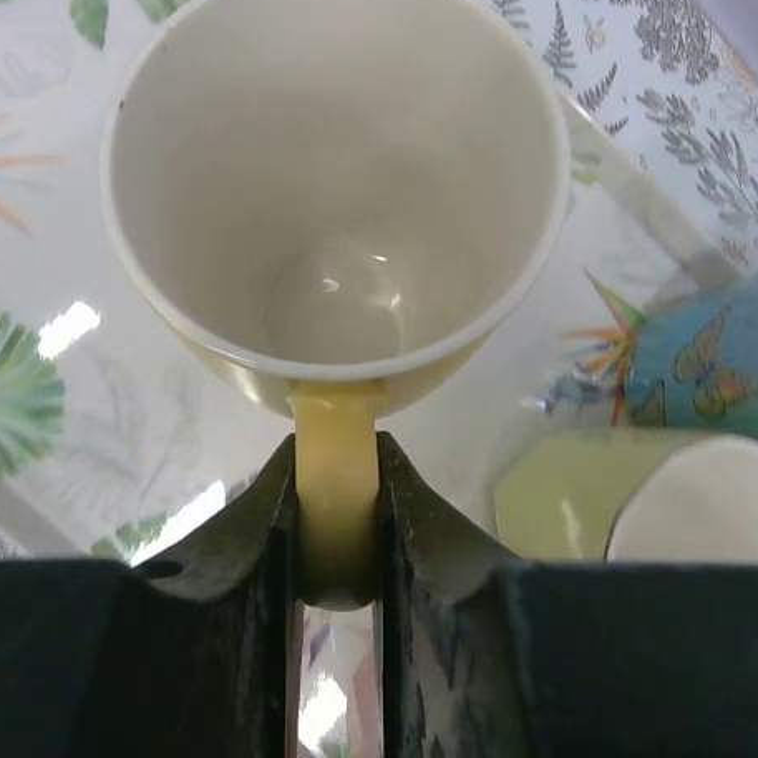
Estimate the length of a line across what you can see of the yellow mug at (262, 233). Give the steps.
Actual size ≈ 7.1 cm
Edges: (102, 151), (478, 345)
Apparent size = √((478 − 102)² + (345 − 151)²) = 423 px
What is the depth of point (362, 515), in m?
0.11
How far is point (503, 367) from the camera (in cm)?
29.9
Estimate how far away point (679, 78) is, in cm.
32.9
